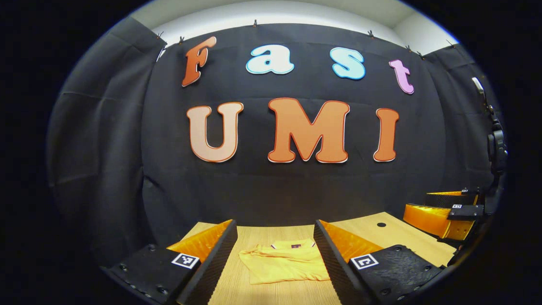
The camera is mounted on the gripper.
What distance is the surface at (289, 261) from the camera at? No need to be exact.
About 43 centimetres
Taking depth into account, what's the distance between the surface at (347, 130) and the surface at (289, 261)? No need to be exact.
About 68 centimetres
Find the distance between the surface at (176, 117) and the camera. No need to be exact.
About 67 centimetres
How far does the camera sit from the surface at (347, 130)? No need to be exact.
About 66 centimetres
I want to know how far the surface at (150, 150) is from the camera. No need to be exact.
About 67 centimetres
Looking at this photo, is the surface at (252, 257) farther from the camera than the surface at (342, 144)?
No
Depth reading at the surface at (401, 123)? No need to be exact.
About 65 centimetres
